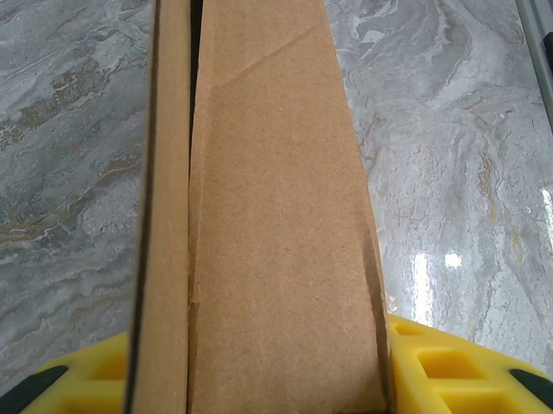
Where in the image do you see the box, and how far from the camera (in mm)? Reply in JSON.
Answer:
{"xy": [276, 216], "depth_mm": 76}

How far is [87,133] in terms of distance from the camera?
292 mm

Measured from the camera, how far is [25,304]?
0.727 ft

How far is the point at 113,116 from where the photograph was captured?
0.304 m

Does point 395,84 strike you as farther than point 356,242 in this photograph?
Yes

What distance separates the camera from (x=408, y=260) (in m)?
0.267

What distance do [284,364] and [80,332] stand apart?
20.8 centimetres

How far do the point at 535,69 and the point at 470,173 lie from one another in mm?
213

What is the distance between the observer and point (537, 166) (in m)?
0.331

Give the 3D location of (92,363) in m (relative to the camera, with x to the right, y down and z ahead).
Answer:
(-0.036, 0.030, 0.064)

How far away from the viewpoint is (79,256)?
240mm

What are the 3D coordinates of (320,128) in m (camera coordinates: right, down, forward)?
(0.010, -0.020, 0.087)

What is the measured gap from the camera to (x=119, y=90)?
0.318 meters

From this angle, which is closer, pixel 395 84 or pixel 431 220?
pixel 431 220

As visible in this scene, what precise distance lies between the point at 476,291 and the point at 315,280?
9.60 inches

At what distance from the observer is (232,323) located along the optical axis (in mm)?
65

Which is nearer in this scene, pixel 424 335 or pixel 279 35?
pixel 424 335

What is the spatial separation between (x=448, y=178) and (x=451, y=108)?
0.095m
